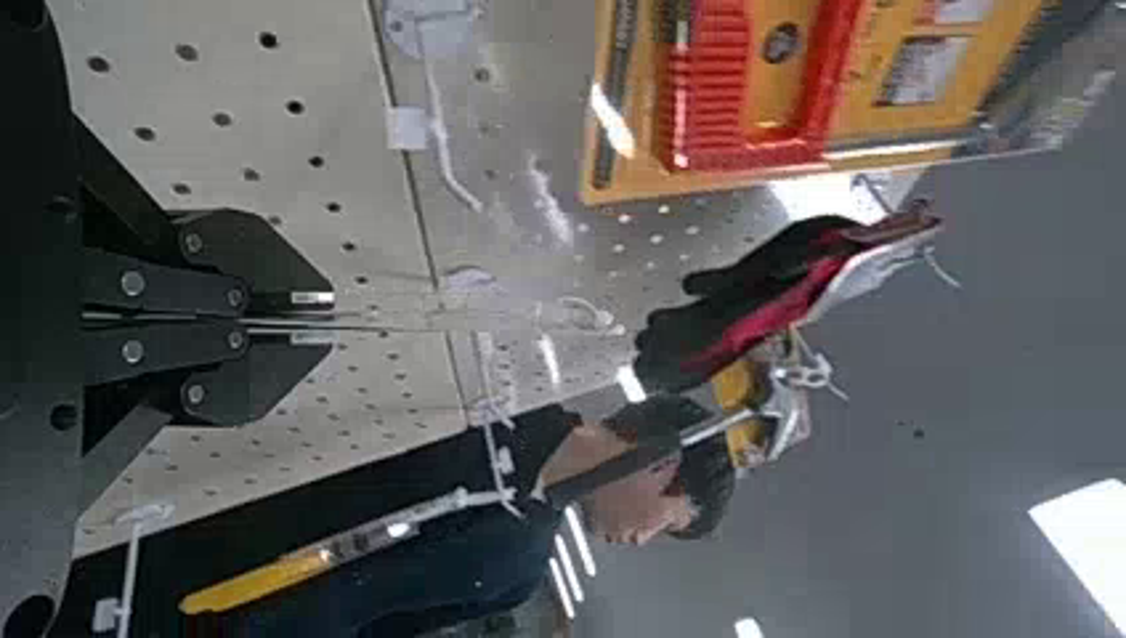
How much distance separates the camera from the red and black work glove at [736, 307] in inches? It's about 13.5 inches away.
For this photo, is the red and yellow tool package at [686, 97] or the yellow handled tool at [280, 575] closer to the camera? The closer one is the red and yellow tool package.
